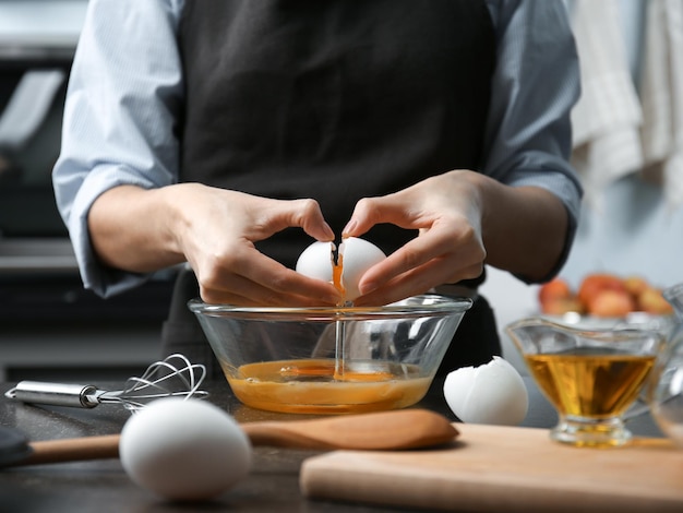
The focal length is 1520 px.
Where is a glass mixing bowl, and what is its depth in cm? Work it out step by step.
Location: (332, 352)
Endpoints: (216, 356), (447, 347)
Size in the image = sqrt((447 - 216)**2 + (356 - 347)**2) = 231 px
Physical size ~ 14.4 cm
Depth = focal length * physical size / size in the image = 1520 * 14.4 / 231 = 94.8 cm
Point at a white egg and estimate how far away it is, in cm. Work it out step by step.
Location: (184, 449)
Endpoints: (119, 442), (250, 457)
Size in the image = sqrt((250 - 119)**2 + (457 - 442)**2) = 132 px
Physical size ~ 6.1 cm
Depth = focal length * physical size / size in the image = 1520 * 6.1 / 132 = 70.2 cm
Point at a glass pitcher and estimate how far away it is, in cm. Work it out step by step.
Location: (588, 374)
Endpoints: (510, 324), (632, 404)
Size in the image = sqrt((632 - 510)**2 + (404 - 324)**2) = 146 px
Physical size ~ 7.6 cm
Depth = focal length * physical size / size in the image = 1520 * 7.6 / 146 = 79.1 cm
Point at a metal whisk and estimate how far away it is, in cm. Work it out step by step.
Location: (133, 389)
Endpoints: (9, 397), (205, 376)
Size in the image = sqrt((205 - 9)**2 + (397 - 376)**2) = 197 px
Physical size ~ 13.0 cm
Depth = focal length * physical size / size in the image = 1520 * 13.0 / 197 = 100.3 cm
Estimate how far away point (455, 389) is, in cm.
92.1
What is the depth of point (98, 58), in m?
1.26
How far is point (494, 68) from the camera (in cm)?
131.1
